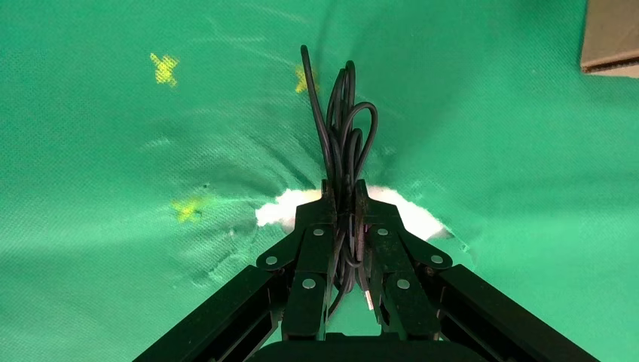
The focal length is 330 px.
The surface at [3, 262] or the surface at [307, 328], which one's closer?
surface at [307, 328]
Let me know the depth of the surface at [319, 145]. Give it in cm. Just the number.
16.8
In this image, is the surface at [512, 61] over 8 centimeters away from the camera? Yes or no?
Yes.
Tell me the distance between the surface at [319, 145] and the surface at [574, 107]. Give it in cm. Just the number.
14.5
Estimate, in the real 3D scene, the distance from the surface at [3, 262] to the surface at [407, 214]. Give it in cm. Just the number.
20.3
